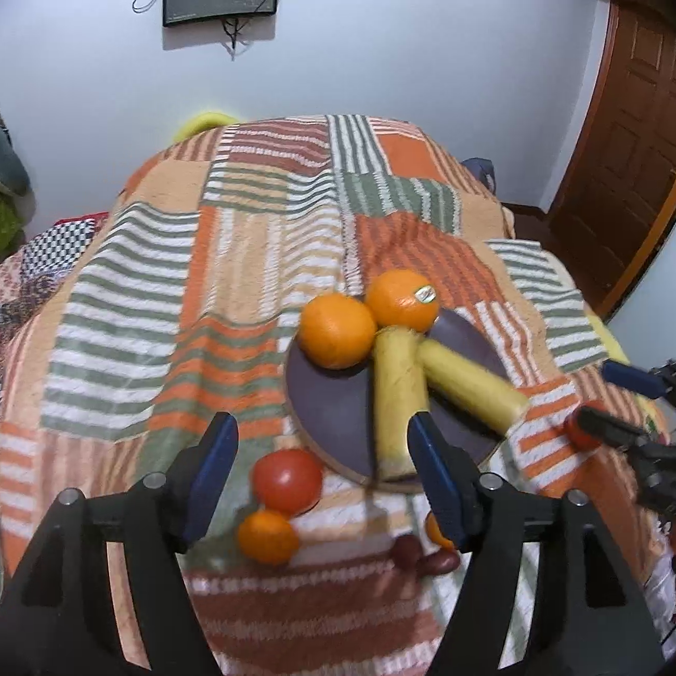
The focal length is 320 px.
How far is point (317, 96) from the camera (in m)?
1.018
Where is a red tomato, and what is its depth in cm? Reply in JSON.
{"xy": [287, 480], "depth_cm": 17.4}
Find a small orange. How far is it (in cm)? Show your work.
Pixel: (400, 297)
Edges: (366, 293), (439, 304)
Apparent size = √((439 - 366)² + (304 - 293)²) = 74 px
Actual size ≈ 6.4 cm
Depth = focal length × actual size / apparent size = 320 × 6.4 / 74 = 27.7 cm
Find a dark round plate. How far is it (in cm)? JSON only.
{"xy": [330, 404], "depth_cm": 23.9}
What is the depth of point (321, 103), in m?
1.044
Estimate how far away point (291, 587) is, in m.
0.154
